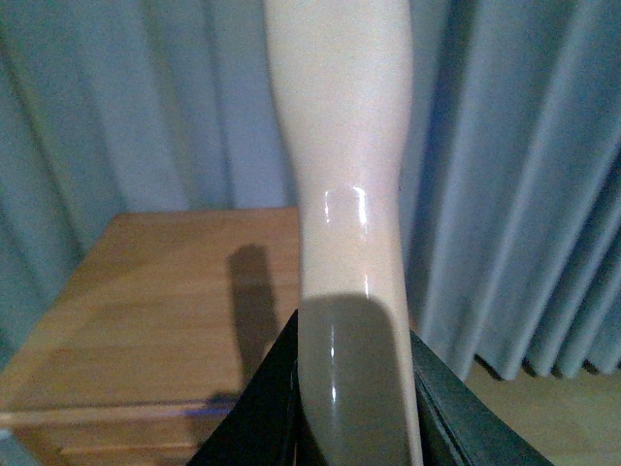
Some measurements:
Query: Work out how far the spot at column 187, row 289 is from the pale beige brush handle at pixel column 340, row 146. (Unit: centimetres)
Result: 49.4 centimetres
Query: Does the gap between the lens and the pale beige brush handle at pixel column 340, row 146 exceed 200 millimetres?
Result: no
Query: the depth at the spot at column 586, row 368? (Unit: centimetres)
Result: 104.9 centimetres
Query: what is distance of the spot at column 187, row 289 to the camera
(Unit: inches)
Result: 21.1 inches
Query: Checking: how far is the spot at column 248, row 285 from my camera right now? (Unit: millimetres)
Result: 538 millimetres
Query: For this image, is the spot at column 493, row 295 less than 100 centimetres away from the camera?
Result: yes
